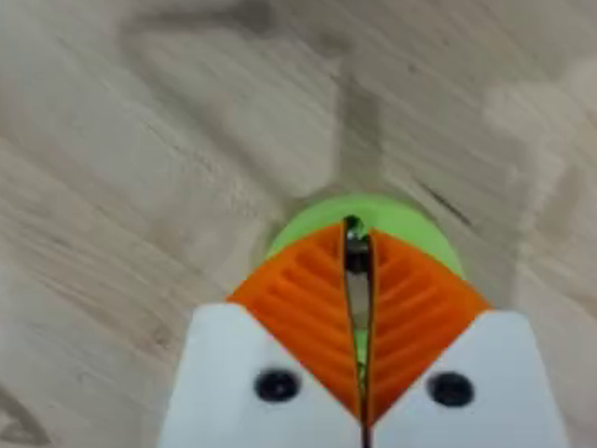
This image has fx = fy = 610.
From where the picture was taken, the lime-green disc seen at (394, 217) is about 24.3 cm away.
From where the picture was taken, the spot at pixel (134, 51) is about 24.9 cm away.
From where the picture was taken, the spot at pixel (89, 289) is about 27.7 cm away.
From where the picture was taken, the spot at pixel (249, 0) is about 24.1 cm away.
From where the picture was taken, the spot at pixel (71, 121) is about 25.8 cm away.
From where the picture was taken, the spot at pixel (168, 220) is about 26.7 cm away.
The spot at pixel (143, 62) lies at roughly 25.0 cm from the camera.
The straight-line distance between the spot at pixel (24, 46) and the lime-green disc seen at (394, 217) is 16.1 cm.
